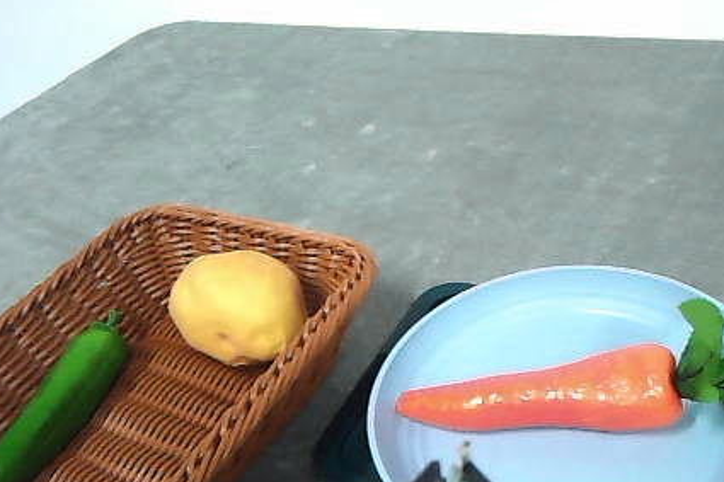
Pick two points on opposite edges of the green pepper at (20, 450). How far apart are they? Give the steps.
Actual span ≈ 2.7 cm
Edges: (2, 435), (42, 470)
Span in pixels = √((42 - 2)² + (470 - 435)²) = 53 px
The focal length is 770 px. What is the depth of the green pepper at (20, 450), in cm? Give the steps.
Distance from the camera = focal length × actual span / span in pixels = 770 × 2.7 / 53 = 39.2 cm
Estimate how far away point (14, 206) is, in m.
0.681
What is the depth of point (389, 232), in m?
0.562
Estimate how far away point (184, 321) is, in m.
0.414
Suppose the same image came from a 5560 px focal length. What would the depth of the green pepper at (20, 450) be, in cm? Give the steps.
Distance from the camera = focal length × actual span / span in pixels = 5560 × 2.7 / 53 = 283.2 cm
